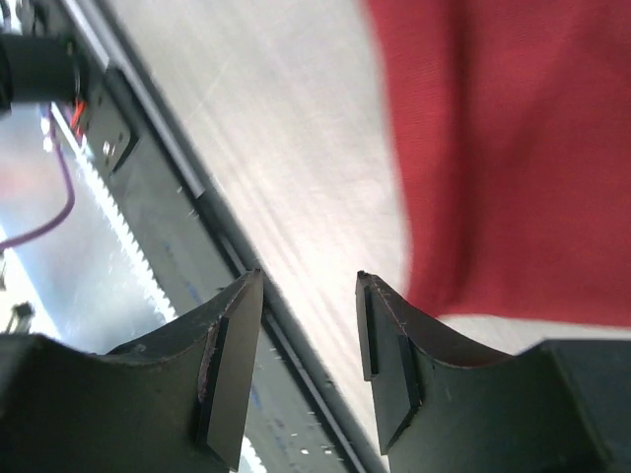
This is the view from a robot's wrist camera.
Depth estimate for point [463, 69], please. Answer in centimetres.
Depth: 17.7 cm.
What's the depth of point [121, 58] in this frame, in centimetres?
Maybe 33.0 cm.
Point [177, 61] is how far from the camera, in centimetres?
Roughly 29.2 cm from the viewpoint.
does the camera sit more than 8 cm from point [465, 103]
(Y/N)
Y
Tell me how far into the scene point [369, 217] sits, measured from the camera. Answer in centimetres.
Somewhere near 23.7 cm.
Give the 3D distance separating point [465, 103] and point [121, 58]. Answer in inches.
Around 11.6 in, point to point.
